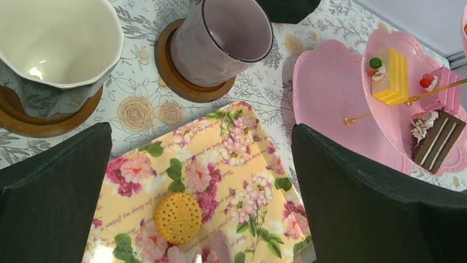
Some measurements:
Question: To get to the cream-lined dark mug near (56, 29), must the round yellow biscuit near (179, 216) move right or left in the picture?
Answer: left

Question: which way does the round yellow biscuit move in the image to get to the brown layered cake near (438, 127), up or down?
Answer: up

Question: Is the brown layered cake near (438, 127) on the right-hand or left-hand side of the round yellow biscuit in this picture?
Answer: right

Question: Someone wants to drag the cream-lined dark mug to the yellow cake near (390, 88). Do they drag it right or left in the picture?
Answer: right

